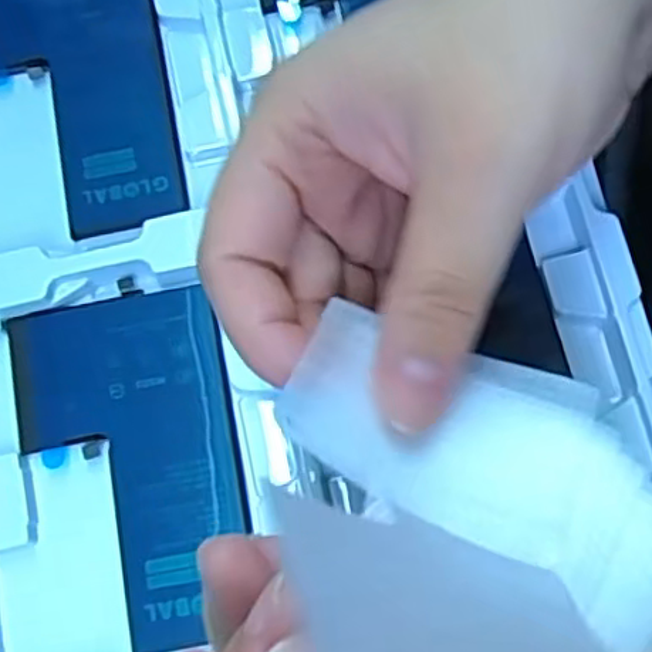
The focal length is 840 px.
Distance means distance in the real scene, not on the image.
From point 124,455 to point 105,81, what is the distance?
5.03 inches

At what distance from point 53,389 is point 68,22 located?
130 mm

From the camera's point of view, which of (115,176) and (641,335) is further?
(115,176)

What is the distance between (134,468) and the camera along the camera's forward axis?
0.837ft

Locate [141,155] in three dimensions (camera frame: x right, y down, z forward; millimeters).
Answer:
(-61, -56, 282)

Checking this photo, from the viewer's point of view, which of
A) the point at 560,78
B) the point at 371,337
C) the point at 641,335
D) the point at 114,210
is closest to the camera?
the point at 560,78

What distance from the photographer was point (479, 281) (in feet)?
0.555

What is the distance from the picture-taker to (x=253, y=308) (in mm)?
180

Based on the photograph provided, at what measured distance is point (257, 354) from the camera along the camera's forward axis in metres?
0.181

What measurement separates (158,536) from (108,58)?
0.161m

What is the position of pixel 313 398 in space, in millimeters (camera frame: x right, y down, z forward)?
(-3, 15, 169)

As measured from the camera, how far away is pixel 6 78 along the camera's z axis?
29.7 centimetres

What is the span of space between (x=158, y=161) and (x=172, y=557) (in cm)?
12.8

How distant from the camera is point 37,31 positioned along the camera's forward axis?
0.982ft

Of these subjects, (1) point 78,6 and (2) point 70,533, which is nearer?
(2) point 70,533

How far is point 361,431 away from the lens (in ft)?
0.561

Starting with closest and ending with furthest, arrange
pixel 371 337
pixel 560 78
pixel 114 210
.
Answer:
1. pixel 560 78
2. pixel 371 337
3. pixel 114 210

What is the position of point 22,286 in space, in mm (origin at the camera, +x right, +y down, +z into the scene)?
(-95, -12, 266)

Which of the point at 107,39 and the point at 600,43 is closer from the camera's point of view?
the point at 600,43

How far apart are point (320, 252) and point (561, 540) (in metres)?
0.087

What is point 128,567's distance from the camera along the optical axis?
24.7 cm

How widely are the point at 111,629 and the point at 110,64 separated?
0.184 meters

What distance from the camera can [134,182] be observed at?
280 millimetres
